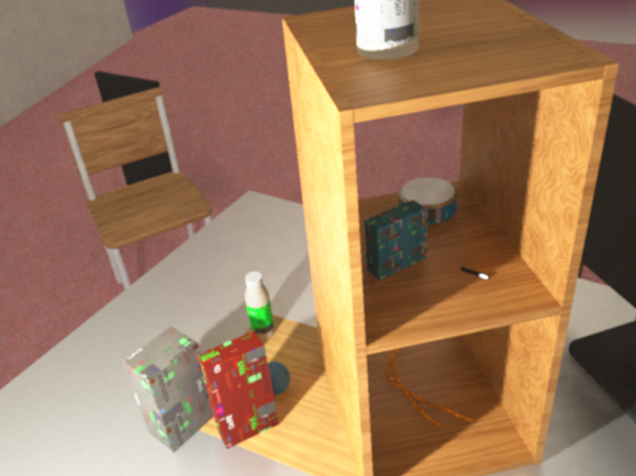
Depth reading at the box at (170, 387)? A rough figure will do. Tell me briefly. Close to 96 centimeters.
depth check: the point at (434, 253) vs the point at (149, 431), which is farther
Tell me briefly. Looks like the point at (149, 431).
Quick one: depth of the can at (432, 197)? A rough figure will do. Tell me briefly. It's about 93 centimeters away.
ok so the point at (592, 365) and the point at (129, 160), which one is further away from the camera in this shot
Tell me briefly. The point at (129, 160) is the more distant one.
How far off is the point at (111, 439) from whoever took this picture? A rough figure will do. Tell me briefly. 105 centimeters from the camera.
So is the point at (629, 250) further from the camera than 60 centimeters, would you say? (Y/N) Y
